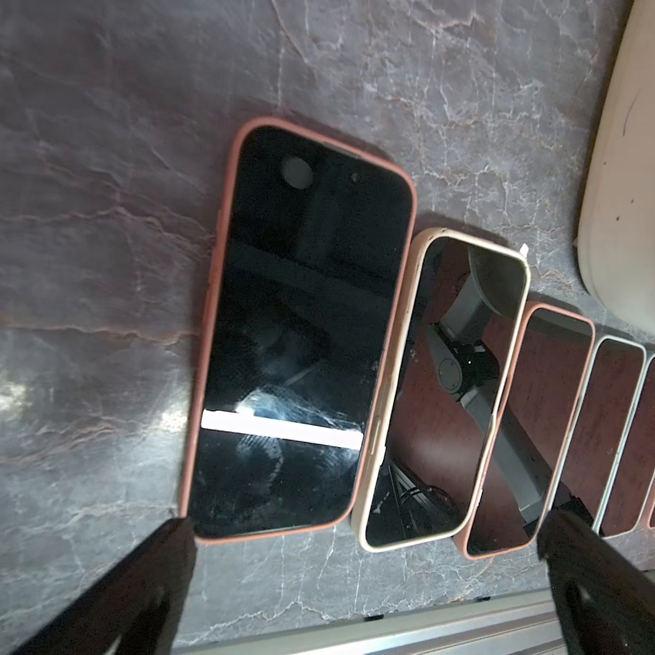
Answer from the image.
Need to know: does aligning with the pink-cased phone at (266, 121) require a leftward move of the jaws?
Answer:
yes
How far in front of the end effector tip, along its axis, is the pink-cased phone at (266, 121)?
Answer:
3.0 in along the approach axis.
